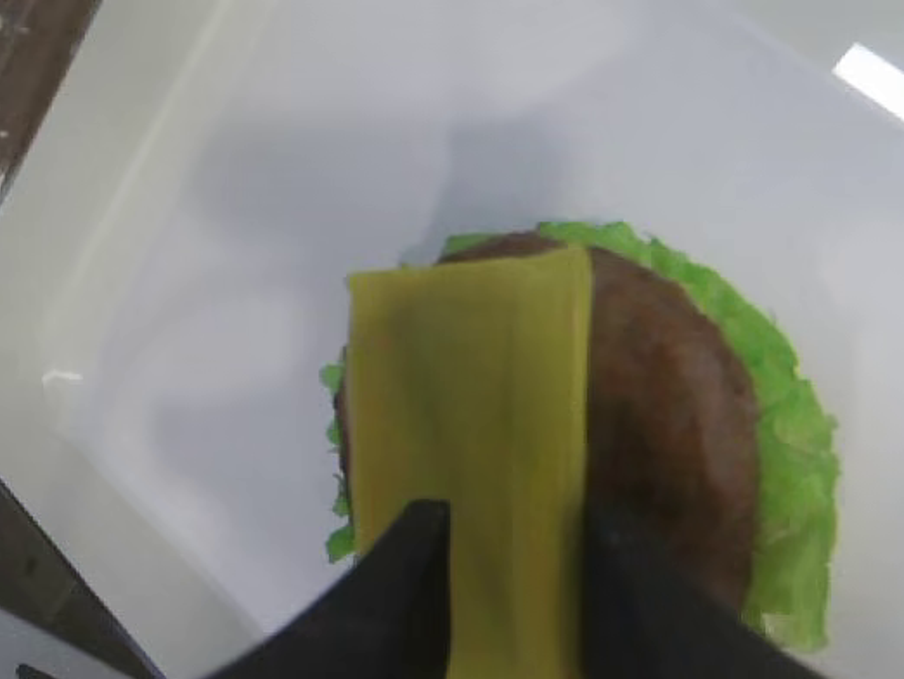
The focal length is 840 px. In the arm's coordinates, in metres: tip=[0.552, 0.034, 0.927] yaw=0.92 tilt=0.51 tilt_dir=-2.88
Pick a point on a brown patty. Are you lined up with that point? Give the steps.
Brown patty: pixel (669, 433)
Going straight down, the gripper lands at: (533, 550)
Gap right in the image ≈ 0.013 m
Gap up in the image ≈ 0.015 m
Image right, in the arm's axes = (cos(yaw), sin(yaw)) = (cos(0.92), sin(0.92)) = (0.606, 0.796)
Image up, in the arm's axes = (-sin(yaw), cos(yaw)) = (-0.796, 0.606)
Move = gap right · image right + gap up · image up = 0.013 · (0.606, 0.796) + 0.015 · (-0.796, 0.606) = (-0.004, 0.019) m
Goal = tip + move = (0.552, 0.034) + (-0.004, 0.019) = (0.548, 0.053) m
Length of the move = √((-0.004)² + 0.019²) = 0.019 m
Lined up (within 0.02 m)? 0.019 < 0.02, so yes
